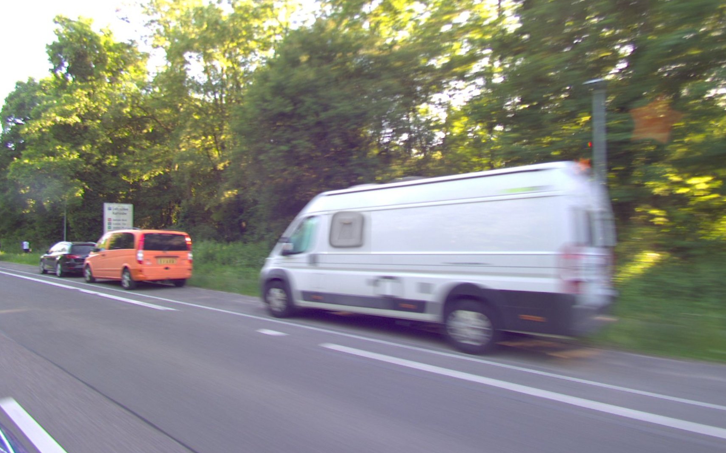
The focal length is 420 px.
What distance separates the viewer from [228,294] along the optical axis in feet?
39.7

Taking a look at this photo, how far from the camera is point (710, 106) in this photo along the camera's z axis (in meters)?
11.4

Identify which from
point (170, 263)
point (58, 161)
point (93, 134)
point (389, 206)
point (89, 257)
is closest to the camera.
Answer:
point (389, 206)

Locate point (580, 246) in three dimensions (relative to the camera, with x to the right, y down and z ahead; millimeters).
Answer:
(2527, 223, 5104)

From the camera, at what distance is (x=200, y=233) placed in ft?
95.6

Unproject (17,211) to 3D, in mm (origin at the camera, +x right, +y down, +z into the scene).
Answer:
(-35961, -1536, 42406)

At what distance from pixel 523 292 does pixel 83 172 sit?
39.1 metres

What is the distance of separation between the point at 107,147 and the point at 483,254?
42974 millimetres

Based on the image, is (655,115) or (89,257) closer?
(655,115)

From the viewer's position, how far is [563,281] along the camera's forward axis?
16.8ft

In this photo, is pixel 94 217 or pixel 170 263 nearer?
pixel 170 263

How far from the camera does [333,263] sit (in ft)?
24.3

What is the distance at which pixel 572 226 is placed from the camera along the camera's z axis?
5.15 m

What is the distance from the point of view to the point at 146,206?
36762mm

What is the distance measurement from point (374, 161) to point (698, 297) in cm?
927

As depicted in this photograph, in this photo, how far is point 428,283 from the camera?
615cm

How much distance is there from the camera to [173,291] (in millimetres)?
12687

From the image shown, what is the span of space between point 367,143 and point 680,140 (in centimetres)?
919

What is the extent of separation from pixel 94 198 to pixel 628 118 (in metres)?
38.6

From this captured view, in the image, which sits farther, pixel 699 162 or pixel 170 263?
pixel 170 263

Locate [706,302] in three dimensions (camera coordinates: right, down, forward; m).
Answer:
(7.25, 1.56, 9.40)

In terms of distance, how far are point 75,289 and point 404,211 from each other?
11658 millimetres

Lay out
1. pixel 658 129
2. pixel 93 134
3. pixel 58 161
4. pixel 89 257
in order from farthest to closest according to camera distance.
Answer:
pixel 93 134
pixel 58 161
pixel 89 257
pixel 658 129
